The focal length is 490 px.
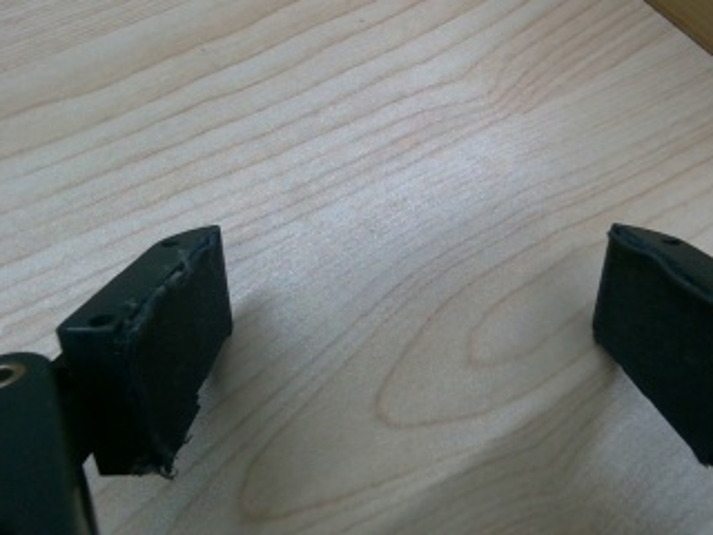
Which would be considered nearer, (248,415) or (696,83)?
(248,415)

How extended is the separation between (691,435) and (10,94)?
169 millimetres

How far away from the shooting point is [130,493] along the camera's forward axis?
9.0 centimetres

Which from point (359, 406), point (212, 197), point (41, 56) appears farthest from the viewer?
point (41, 56)

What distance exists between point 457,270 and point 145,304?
0.064m

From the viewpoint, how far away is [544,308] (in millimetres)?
101

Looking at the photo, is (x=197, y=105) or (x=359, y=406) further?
(x=197, y=105)

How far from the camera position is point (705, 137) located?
118mm

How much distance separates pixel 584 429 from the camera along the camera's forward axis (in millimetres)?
91

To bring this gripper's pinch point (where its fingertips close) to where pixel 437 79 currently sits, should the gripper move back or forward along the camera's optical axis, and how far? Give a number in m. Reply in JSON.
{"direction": "forward", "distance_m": 0.021}

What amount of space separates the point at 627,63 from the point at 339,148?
8.4cm

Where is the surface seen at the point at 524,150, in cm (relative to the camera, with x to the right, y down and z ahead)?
(4.2, -2.9, 11.8)

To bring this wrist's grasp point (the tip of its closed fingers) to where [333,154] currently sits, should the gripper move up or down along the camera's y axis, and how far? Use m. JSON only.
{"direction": "up", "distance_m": 0.023}

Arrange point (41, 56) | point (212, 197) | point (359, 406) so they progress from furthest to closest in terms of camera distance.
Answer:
point (41, 56), point (212, 197), point (359, 406)

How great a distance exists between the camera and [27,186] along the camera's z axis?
0.119 meters

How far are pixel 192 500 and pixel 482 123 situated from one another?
4.16 inches

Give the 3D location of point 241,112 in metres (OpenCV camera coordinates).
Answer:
(-0.029, -0.040, 0.126)

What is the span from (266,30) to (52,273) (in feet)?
0.280

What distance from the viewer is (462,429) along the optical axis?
92 millimetres

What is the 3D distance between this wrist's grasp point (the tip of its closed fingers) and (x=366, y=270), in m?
0.010

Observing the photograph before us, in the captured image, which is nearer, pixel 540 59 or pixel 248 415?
pixel 248 415

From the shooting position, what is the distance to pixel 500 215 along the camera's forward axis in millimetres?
111

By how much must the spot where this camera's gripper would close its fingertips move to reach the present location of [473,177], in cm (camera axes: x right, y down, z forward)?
(1.8, -1.7, 0.8)

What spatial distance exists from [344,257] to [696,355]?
0.068 m

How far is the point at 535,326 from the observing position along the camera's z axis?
100 millimetres

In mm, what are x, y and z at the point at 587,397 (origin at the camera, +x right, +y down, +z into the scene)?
(46, 26, 94)

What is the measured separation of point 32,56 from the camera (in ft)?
0.448
